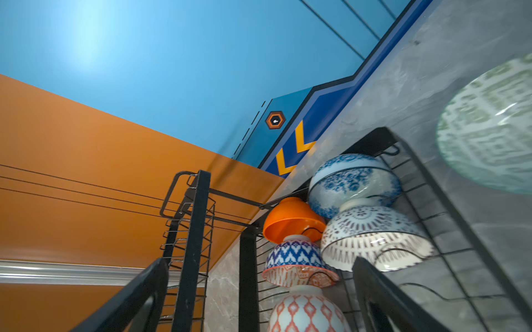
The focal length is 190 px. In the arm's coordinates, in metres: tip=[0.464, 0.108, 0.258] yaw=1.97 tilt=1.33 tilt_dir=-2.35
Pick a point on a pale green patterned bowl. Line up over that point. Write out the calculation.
Pale green patterned bowl: at (479, 140)
Going straight down, the gripper lands at: (451, 287)
Error right in the image: about 0.092 m
Error up in the image: about 0.121 m
Image right, in the arm's axes = (cos(yaw), sin(yaw)) = (cos(1.97), sin(1.97)) = (-0.389, 0.921)
Image up, in the arm's axes = (-sin(yaw), cos(yaw)) = (-0.921, -0.389)
Move = error right * image right + error up * image up = 0.092 * (-0.389, 0.921) + 0.121 * (-0.921, -0.389) = (-0.147, 0.038) m
Target = tip + move = (0.464, 0.108) + (-0.147, 0.038) = (0.317, 0.146) m
Length of the move = sqrt((-0.147)^2 + 0.038^2) = 0.152 m
Already lined up (within 0.02 m)? 0.152 >= 0.02, so no
